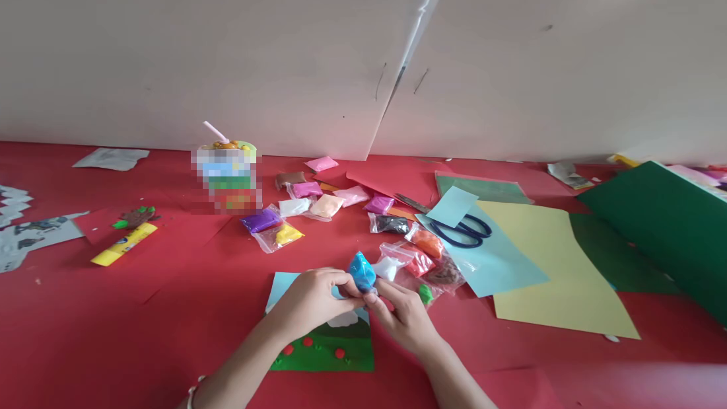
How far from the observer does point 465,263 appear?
392 mm

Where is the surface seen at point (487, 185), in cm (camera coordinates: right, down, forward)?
(29.2, -6.2, 57.1)

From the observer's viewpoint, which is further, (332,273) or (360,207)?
(360,207)

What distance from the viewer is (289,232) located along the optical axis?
374mm

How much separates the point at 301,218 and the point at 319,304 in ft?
0.74

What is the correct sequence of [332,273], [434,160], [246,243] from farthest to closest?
[434,160]
[246,243]
[332,273]

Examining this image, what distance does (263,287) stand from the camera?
0.31 m

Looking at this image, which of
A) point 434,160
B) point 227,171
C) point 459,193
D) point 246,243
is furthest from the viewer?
point 434,160

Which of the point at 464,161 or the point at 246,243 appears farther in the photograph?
the point at 464,161

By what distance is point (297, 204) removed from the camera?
0.41 meters

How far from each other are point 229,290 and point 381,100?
1.643ft

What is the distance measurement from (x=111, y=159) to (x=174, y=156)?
0.436 ft

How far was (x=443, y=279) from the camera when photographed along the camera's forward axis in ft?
1.20

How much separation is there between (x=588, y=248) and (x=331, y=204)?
1.674 ft

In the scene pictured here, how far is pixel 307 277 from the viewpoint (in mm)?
242

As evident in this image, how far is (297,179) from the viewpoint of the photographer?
18.35 inches

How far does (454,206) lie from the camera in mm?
496

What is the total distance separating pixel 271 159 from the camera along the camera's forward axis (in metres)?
0.50

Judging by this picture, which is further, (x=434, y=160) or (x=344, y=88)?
(x=434, y=160)

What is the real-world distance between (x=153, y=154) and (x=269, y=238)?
0.43 meters

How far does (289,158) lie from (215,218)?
25.4cm

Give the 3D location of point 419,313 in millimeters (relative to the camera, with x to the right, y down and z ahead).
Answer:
(63, 168, 266)

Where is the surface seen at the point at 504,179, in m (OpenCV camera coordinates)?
(0.362, -0.088, 0.628)
